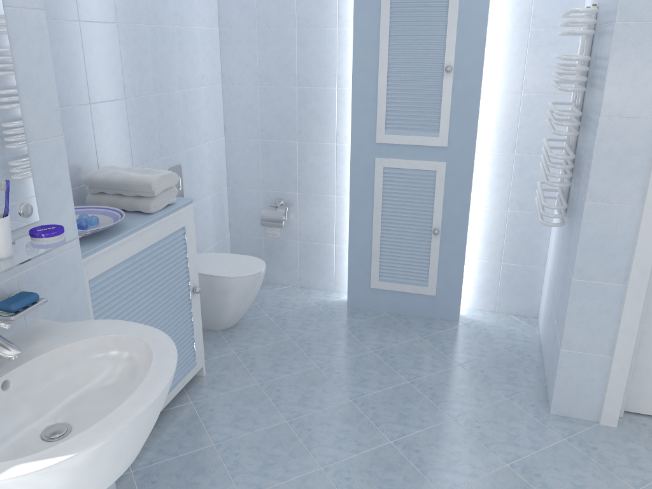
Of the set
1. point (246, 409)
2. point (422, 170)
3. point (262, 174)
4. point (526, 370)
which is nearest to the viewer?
point (246, 409)

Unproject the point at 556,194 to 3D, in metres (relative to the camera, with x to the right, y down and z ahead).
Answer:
(1.31, -0.28, 3.20)

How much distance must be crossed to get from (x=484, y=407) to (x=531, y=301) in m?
1.07

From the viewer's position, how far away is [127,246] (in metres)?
2.12

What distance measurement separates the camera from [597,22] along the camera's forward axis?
2414 millimetres

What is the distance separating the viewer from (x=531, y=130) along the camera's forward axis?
315 centimetres

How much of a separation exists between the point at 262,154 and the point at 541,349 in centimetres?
206

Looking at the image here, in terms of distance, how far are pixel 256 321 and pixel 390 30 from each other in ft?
5.98

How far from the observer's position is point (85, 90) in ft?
7.89

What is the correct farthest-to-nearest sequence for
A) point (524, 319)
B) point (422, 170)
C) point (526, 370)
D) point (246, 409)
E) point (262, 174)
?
point (262, 174)
point (524, 319)
point (422, 170)
point (526, 370)
point (246, 409)

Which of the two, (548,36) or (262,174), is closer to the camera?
(548,36)

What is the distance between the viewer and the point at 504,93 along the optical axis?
10.3 feet

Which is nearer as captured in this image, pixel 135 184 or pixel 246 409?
pixel 135 184

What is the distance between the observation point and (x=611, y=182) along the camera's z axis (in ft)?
7.19

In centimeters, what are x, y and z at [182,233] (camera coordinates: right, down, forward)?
(-64, -5, 252)

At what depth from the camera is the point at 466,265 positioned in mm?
3504

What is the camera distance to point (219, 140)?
3634mm

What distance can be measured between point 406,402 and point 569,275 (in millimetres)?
933

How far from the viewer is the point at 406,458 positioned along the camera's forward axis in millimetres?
2294

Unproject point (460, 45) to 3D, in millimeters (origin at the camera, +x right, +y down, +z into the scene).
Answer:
(695, -1032, 2929)

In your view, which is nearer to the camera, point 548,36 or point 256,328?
point 548,36

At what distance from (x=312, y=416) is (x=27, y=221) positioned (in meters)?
1.52

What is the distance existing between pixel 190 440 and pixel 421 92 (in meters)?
2.09
